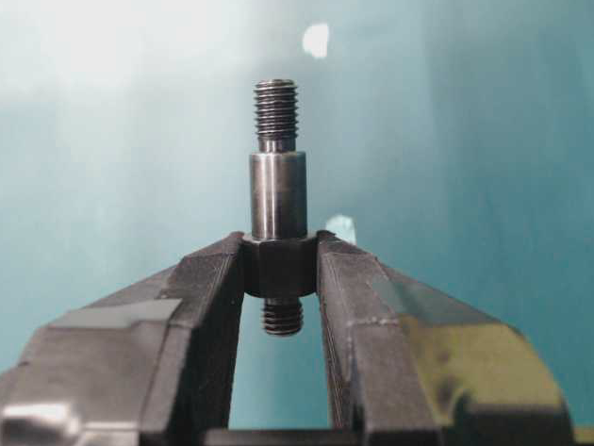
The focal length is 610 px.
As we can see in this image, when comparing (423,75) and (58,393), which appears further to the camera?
(423,75)

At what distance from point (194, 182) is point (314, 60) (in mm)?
77

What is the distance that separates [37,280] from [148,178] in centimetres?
6.2

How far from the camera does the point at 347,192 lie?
25.3 centimetres

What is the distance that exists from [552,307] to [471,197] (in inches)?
2.05

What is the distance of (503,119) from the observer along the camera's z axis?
0.26m

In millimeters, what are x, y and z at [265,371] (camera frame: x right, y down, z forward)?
(-12, 56, 231)

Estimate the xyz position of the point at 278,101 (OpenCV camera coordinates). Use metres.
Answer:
(-0.005, -0.030, 0.151)

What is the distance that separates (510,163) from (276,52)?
0.11 m

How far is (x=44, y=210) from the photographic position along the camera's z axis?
0.854 ft

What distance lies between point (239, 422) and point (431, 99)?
15.4 centimetres

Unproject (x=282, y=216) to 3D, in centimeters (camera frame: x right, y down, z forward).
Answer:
(-0.4, -0.2, 15.1)

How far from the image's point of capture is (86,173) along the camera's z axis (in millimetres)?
265

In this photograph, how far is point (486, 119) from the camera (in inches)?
10.18

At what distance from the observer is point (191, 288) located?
0.333ft

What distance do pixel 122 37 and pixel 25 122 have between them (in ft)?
0.20

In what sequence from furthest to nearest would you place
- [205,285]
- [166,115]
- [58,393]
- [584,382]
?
[166,115], [584,382], [205,285], [58,393]

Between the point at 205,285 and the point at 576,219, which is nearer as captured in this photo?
the point at 205,285

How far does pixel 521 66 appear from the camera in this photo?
0.27 meters

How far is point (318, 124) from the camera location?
0.26 meters

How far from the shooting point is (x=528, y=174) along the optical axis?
0.817ft

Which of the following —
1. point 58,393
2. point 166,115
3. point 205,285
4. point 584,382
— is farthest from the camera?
point 166,115
